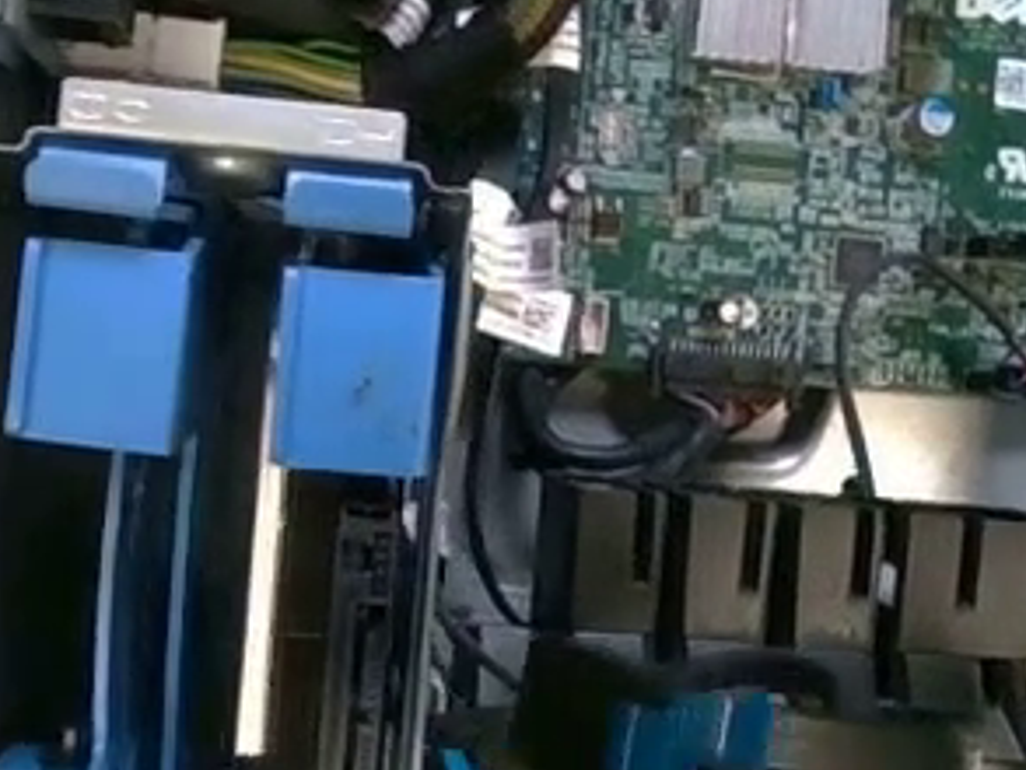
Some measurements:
1. The disk lands on which side, left or right, if the image is flipped side-to-side?
A. left
B. right
B.
2. Suppose another picture is butted against this photo's left edge. Is the disk nearer that shared border than the opposite edge?
A. no
B. yes
B.
